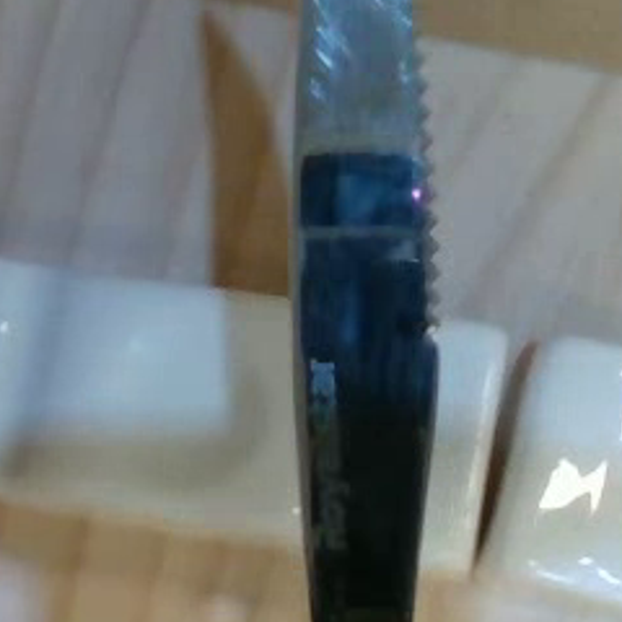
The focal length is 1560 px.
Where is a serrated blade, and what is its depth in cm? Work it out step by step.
Pixel: (377, 447)
Endpoints: (296, 300), (428, 296)
Size in pixels = √((428 − 296)² + (300 − 296)²) = 132 px
True size ≈ 1.3 cm
Distance from the camera = focal length × true size ÷ size in pixels = 1560 × 1.3 ÷ 132 = 15.4 cm
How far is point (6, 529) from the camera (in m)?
0.293
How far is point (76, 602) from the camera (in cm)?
28.9
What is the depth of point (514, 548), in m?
0.256
